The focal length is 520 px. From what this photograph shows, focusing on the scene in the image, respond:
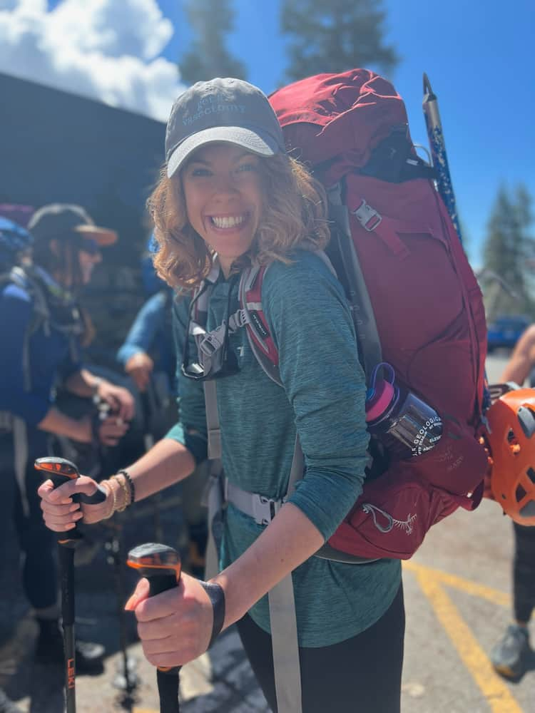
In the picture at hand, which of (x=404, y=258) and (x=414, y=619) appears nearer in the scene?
(x=404, y=258)

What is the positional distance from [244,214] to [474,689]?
277 cm

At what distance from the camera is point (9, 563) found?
395 cm

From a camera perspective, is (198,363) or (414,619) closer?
(198,363)

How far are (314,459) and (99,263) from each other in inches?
214

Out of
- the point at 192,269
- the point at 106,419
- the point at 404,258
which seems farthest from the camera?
the point at 106,419

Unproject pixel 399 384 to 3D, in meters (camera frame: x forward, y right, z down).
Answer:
(1.28, 0.33, 0.07)

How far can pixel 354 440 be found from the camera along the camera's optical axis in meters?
1.04

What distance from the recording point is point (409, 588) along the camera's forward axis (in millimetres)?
3594

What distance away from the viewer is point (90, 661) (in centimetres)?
282

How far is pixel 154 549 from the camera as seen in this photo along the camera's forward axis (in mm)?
837

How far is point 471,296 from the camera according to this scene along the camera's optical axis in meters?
1.42

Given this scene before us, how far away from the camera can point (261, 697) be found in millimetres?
2629

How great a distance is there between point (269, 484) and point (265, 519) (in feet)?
0.29

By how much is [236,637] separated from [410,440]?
2427 millimetres

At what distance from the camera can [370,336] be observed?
126 cm

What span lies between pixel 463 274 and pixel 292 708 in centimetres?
118

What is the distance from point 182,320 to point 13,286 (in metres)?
1.31

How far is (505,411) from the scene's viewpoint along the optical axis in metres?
1.46

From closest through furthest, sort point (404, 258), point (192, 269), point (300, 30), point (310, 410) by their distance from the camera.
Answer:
point (310, 410), point (404, 258), point (192, 269), point (300, 30)

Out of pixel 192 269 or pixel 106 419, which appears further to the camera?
pixel 106 419

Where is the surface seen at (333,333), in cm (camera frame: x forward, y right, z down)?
(105, 13, -5)

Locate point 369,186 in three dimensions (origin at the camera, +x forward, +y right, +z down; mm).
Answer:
(1310, 259, -431)
